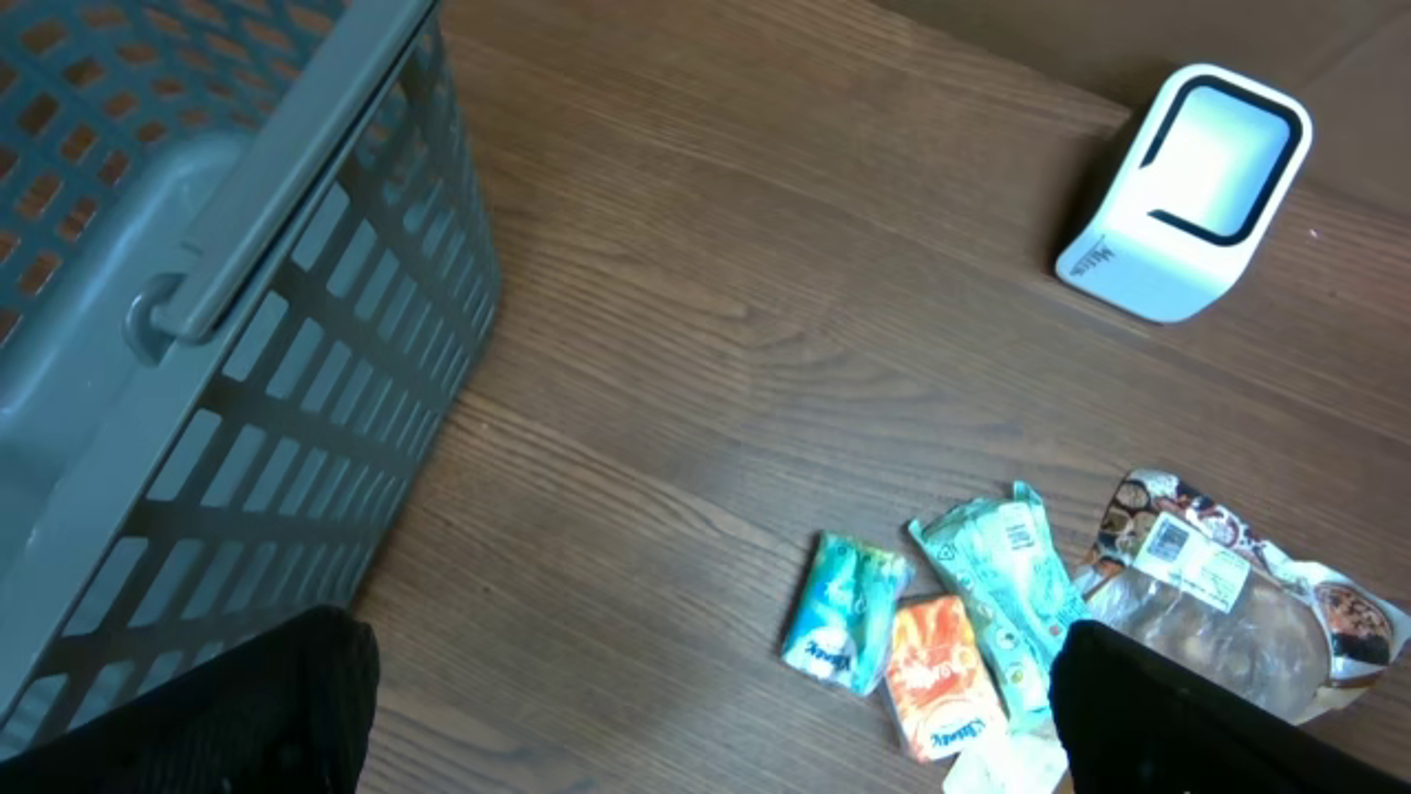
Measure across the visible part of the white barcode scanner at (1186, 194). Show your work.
Physical size: about 9.0 cm
Edge pixels: (1124, 157), (1260, 239)
Size in pixels = sqrt((1260 - 1124)^2 + (239 - 157)^2) = 159 px
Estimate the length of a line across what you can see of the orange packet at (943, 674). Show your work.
Physical size: about 5.2 cm
Edge pixels: (891, 694), (982, 660)
Size in pixels = sqrt((982 - 891)^2 + (694 - 660)^2) = 97 px
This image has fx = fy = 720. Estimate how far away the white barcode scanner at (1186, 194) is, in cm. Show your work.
Depth = focal length * physical size / size in pixels = 720 * 9.0 / 159 = 40.8 cm
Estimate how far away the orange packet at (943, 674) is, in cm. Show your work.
Depth = focal length * physical size / size in pixels = 720 * 5.2 / 97 = 38.6 cm
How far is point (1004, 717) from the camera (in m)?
0.370
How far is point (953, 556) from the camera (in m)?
0.399
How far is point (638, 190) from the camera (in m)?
0.470
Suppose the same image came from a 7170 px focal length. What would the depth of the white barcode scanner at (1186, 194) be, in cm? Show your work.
Depth = focal length * physical size / size in pixels = 7170 * 9.0 / 159 = 405.8 cm
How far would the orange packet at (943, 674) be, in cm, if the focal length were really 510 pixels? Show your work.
Depth = focal length * physical size / size in pixels = 510 * 5.2 / 97 = 27.3 cm
